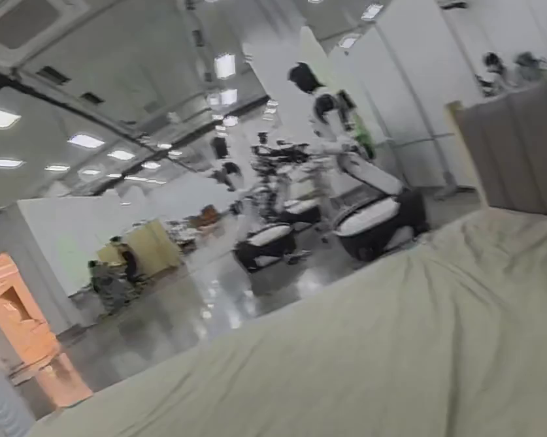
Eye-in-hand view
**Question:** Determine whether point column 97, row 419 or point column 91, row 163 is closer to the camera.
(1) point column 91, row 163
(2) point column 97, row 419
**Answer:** 2

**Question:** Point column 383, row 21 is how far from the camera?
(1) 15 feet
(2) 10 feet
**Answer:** 2

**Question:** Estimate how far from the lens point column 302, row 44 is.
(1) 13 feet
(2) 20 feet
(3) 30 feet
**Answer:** 1

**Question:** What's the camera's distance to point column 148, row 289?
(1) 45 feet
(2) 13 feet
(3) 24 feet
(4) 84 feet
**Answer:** 3

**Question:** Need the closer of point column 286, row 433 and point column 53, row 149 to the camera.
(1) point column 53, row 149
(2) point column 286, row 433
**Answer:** 2

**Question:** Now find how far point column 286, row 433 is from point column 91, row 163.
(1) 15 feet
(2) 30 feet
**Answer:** 2

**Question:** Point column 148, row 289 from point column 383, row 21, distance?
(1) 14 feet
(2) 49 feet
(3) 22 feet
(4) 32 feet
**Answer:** 3

